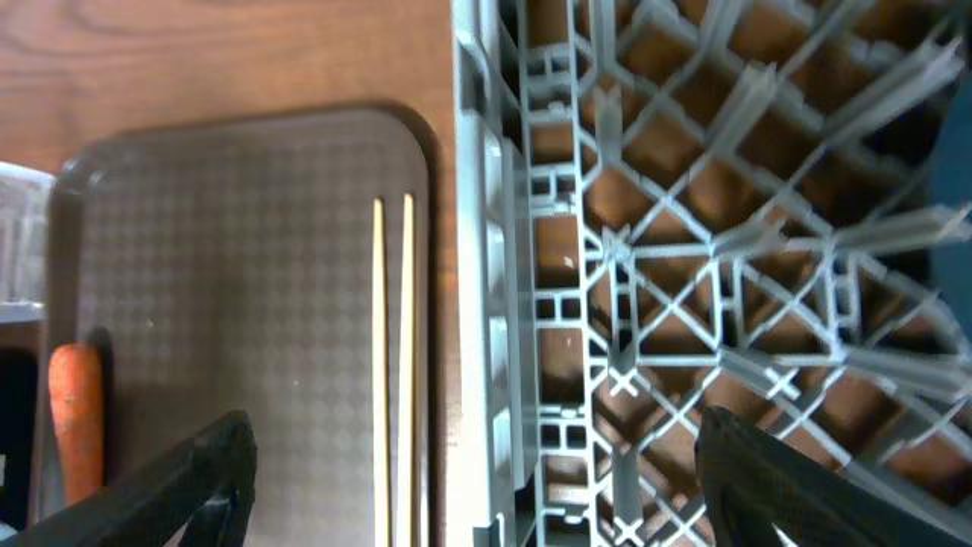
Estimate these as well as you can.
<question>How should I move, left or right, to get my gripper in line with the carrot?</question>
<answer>left</answer>
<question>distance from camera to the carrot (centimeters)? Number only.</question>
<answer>33.5</answer>
